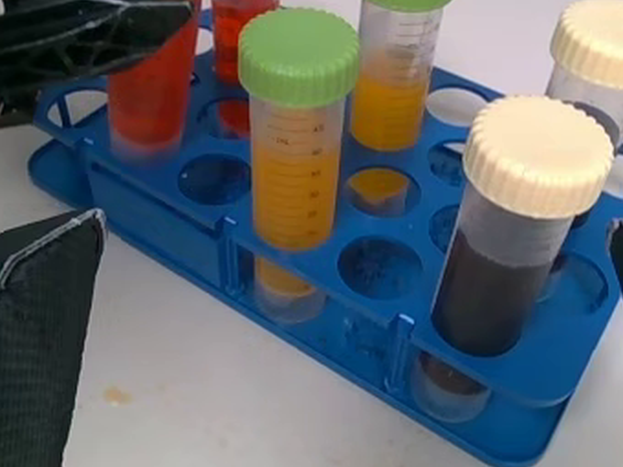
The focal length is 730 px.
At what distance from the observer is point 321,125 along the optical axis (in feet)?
0.680

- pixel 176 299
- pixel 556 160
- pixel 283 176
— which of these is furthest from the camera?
pixel 176 299

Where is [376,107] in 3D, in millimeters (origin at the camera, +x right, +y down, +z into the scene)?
(25, -47, 271)

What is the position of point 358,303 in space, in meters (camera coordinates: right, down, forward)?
(0.015, 0.022, 0.232)

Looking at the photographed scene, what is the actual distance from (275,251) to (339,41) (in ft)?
0.257

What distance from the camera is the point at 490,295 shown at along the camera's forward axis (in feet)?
0.662

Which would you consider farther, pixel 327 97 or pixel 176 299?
pixel 176 299

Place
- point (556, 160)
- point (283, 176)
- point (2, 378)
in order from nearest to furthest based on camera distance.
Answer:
point (2, 378)
point (556, 160)
point (283, 176)

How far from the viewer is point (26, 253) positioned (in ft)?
0.250

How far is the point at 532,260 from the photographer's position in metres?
0.189

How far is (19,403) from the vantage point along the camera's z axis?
7.2 centimetres

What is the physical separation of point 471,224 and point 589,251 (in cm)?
8.2

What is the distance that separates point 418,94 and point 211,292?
0.109 metres

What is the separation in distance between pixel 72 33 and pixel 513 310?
0.491 ft

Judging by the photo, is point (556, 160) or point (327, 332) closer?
point (556, 160)

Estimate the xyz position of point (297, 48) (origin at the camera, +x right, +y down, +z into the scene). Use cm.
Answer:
(-0.3, -5.1, 19.7)

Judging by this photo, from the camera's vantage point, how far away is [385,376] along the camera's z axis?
25.2cm

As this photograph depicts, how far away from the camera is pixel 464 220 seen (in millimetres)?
195

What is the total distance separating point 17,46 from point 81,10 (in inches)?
0.88

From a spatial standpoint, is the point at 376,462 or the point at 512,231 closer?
the point at 512,231

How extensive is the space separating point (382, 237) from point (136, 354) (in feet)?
0.328

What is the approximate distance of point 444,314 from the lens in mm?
217

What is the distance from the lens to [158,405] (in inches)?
10.07
